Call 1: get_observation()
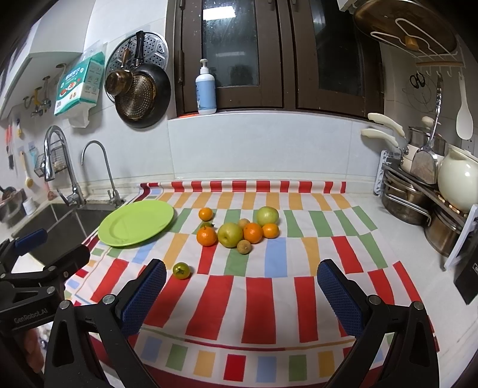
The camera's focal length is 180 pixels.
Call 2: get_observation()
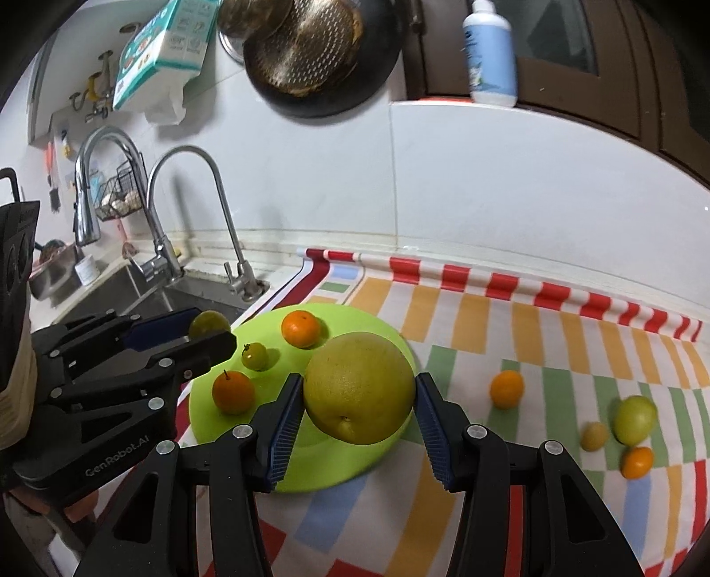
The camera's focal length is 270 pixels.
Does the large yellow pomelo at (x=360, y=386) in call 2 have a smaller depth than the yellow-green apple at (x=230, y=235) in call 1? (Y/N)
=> Y.
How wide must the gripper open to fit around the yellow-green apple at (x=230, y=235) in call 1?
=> 4.7 cm.
